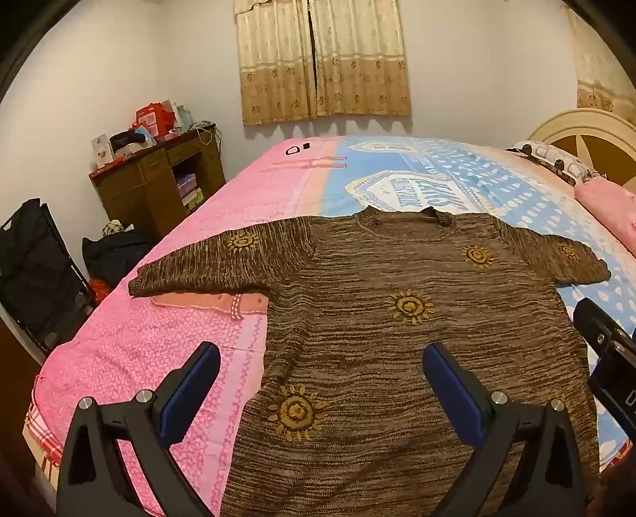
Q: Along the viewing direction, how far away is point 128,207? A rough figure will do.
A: approx. 124 cm
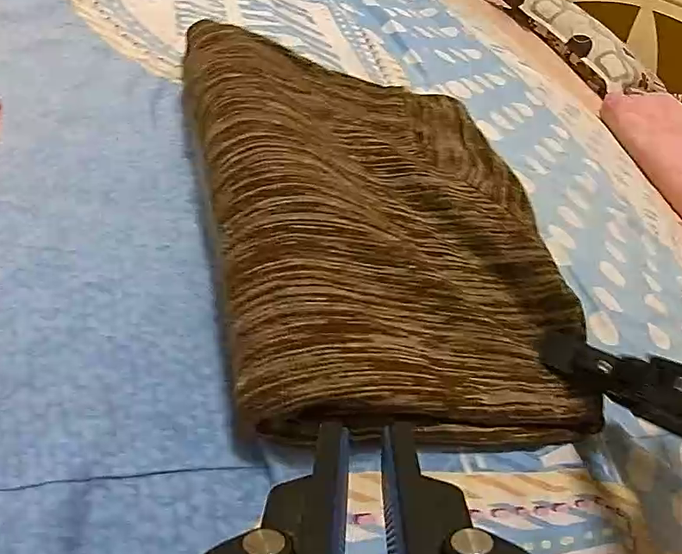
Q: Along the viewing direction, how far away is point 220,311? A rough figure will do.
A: approx. 23 cm
